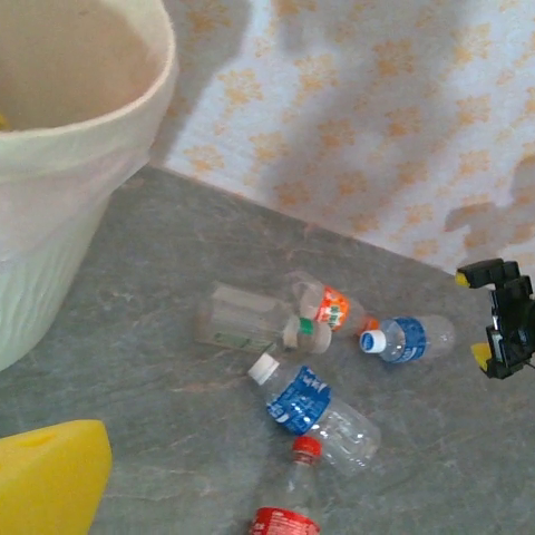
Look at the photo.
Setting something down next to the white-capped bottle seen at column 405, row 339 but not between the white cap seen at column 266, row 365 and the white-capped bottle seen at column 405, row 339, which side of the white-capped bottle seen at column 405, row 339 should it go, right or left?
right
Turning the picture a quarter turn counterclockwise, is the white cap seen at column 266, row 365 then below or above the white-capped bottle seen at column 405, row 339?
below
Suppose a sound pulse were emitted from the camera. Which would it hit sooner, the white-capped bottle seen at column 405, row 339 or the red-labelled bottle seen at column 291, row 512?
the red-labelled bottle
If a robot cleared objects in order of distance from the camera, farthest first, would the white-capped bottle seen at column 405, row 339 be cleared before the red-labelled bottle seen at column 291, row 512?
yes
